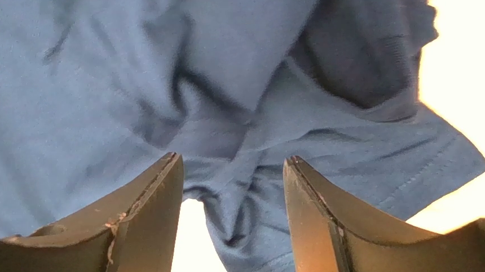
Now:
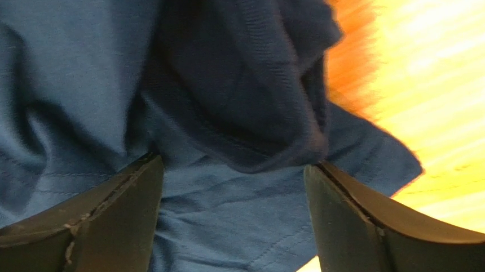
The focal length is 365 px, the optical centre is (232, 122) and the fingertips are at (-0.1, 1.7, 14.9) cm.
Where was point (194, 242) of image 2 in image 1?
[278, 207]
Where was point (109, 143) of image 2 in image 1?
[243, 102]
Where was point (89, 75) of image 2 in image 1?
[242, 50]
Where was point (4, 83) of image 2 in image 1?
[172, 52]
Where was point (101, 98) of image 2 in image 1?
[248, 66]
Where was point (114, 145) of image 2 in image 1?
[247, 103]
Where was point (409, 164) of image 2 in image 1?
[477, 161]
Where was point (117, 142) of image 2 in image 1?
[251, 101]
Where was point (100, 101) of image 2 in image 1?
[247, 68]
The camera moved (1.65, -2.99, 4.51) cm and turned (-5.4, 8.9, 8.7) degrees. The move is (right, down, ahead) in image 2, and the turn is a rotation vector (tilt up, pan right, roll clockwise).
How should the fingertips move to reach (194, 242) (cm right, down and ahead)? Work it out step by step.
Same point in image 1: (278, 207)
Lens distortion: small
Without the rotation = (278, 207) rotated by (5.4, -8.9, -8.7) degrees = (230, 167)
Shift in y = 167 - 242 = -75 px
Pixels from centre = 167 - 122 = 45 px
Depth = (focal length * move down - pixels from centre * move ahead) / shift = (365 * (-2.99) - 45 * 4.51) / (-75) = (-1091.35 - 202.95) / (-75) = -1294.3 / (-75) = 17.3 cm
Right of the camera = (x - centre x) * depth / focal length = (194 - 232) * 17.3 / 365 = -1.8 cm
Down from the camera = (y - centre y) * depth / focal length = (242 - 122) * 17.3 / 365 = 5.7 cm
Offset = (right, down, depth) - fingertips = (-1.8, 5.7, 17.3) - (-0.1, 1.7, 14.9) = (-1.7, 4.0, 2.4) cm
Between the fingers? no
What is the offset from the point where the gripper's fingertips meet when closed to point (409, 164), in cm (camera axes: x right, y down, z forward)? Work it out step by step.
Same point in image 1: (477, 161)
Lens distortion: small
Without the rotation = (477, 161) rotated by (5.4, -8.9, -8.7) degrees = (402, 95)
Shift in y = 95 - 164 = -69 px
Pixels from centre = 95 - 122 = -27 px
Depth = (focal length * move down - pixels from centre * move ahead) / shift = (365 * (-2.99) - (-27) * 4.51) / (-69) = (-1091.35 - (-121.77)) / (-69) = -969.58 / (-69) = 14.1 cm
Right of the camera = (x - centre x) * depth / focal length = (409 - 232) * 14.1 / 365 = 6.8 cm
Down from the camera = (y - centre y) * depth / focal length = (164 - 122) * 14.1 / 365 = 1.6 cm
Offset = (right, down, depth) - fingertips = (6.8, 1.6, 14.1) - (-0.1, 1.7, 14.9) = (6.9, -0.1, -0.8) cm
Between the fingers? no
